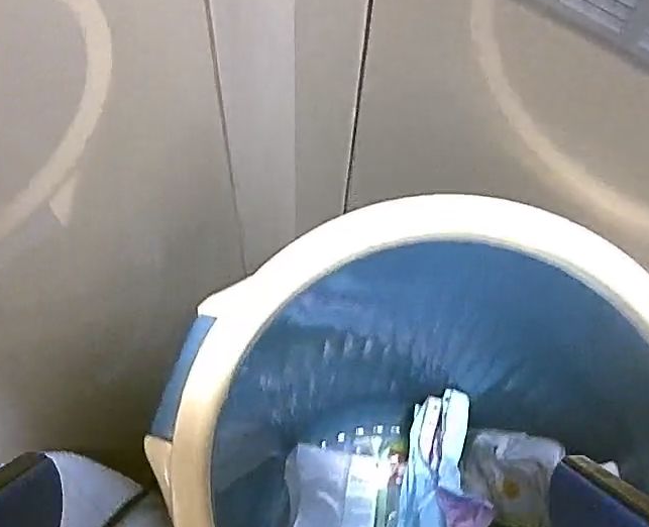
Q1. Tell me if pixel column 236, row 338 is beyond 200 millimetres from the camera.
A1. Yes

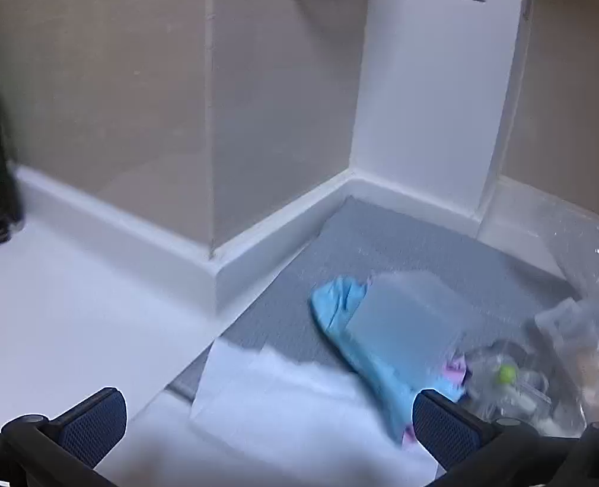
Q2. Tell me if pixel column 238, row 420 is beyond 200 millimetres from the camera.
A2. Yes

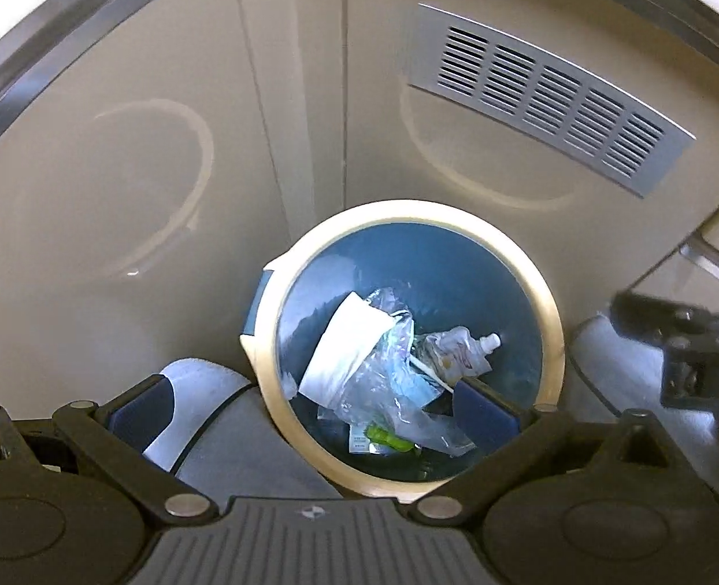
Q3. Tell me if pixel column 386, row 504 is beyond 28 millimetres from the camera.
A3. Yes

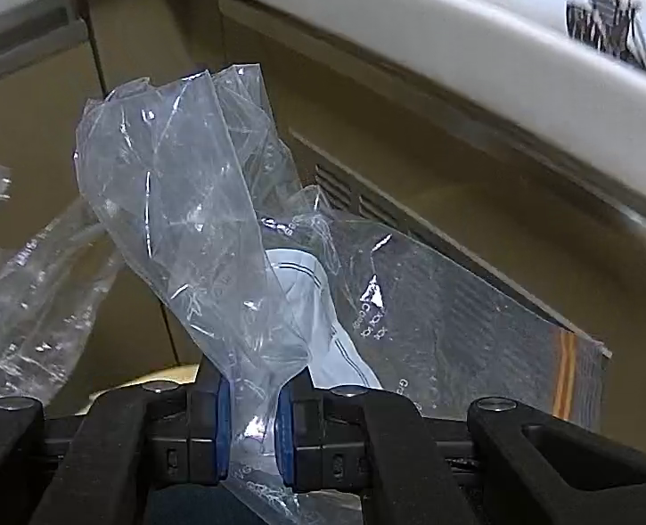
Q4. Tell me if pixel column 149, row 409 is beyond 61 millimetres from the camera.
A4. Yes

